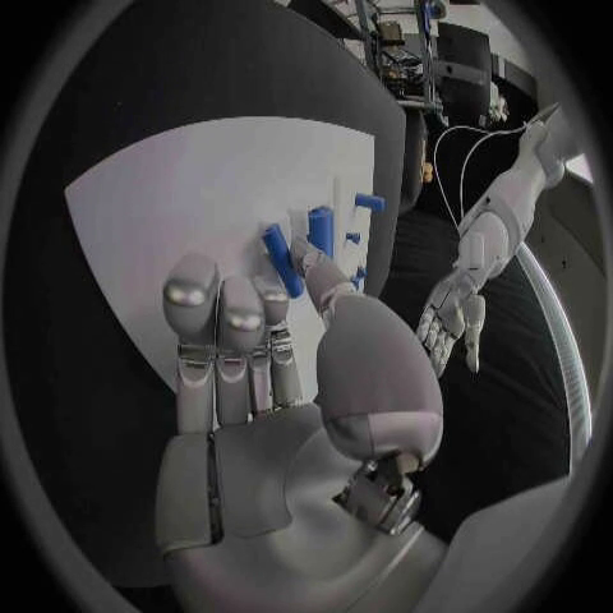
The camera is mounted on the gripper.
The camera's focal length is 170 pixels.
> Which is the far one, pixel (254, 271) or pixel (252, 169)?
pixel (254, 271)
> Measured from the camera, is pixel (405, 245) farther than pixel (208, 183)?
yes
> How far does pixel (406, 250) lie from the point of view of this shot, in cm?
152.9 cm
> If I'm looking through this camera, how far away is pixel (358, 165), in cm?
22.1 cm
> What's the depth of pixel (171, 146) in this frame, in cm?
6.2 cm
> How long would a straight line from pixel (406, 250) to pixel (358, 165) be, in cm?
165.9 cm
